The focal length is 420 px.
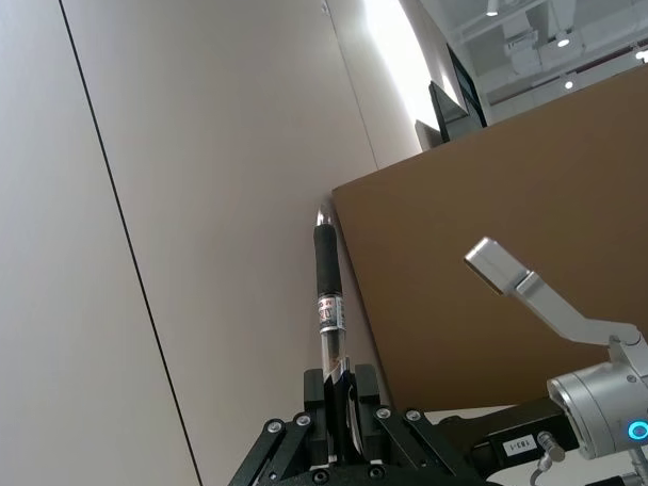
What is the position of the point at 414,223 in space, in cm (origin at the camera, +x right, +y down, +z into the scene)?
(21.1, -4.6, 98.5)

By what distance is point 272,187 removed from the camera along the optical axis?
33.92 inches

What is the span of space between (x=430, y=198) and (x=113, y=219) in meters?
0.673

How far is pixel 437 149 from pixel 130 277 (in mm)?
699

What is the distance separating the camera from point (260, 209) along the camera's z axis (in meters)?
0.807

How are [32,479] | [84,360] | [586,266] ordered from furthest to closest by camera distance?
[586,266] → [84,360] → [32,479]

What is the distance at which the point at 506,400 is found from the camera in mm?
936

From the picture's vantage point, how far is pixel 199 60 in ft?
2.506

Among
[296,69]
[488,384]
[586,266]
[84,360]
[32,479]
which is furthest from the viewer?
[296,69]

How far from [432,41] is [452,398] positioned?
2.672m

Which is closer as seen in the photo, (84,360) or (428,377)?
(84,360)

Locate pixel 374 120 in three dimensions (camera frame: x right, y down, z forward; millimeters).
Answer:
(181, -438, 1505)

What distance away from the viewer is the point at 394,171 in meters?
0.998

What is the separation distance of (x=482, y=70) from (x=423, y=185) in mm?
4177

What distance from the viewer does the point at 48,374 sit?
429mm

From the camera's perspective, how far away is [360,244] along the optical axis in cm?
104.8

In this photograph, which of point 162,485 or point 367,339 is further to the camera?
point 367,339

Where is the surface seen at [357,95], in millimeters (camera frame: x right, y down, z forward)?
(114, -503, 1425)

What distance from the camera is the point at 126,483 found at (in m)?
0.466

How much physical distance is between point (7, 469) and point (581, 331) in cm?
50.5

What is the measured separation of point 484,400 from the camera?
95.5cm

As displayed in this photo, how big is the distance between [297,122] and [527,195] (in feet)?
1.793

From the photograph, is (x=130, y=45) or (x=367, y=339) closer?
(x=130, y=45)
